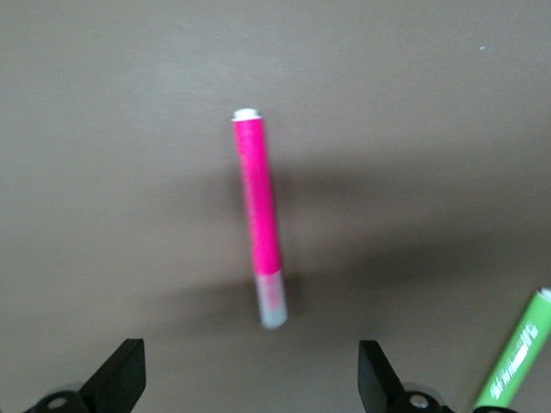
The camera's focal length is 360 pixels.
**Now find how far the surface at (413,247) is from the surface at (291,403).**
About 13.8 cm, straight-line.

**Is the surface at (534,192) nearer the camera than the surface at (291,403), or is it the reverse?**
The surface at (534,192) is closest.

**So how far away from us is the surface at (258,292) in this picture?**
Roughly 23.3 cm from the viewpoint.

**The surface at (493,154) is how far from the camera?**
21.2 cm from the camera.

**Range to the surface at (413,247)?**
Around 22.7 cm.

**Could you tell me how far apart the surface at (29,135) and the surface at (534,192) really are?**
roughly 30.2 cm

